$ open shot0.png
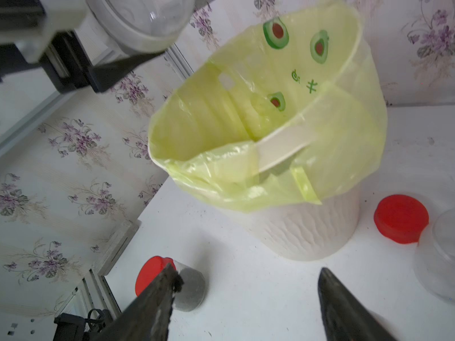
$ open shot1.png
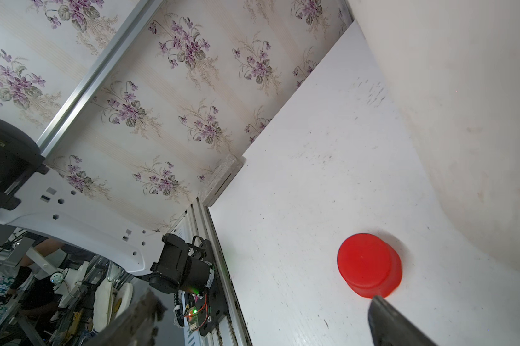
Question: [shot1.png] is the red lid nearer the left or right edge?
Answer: right

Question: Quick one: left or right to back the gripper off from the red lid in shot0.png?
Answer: left

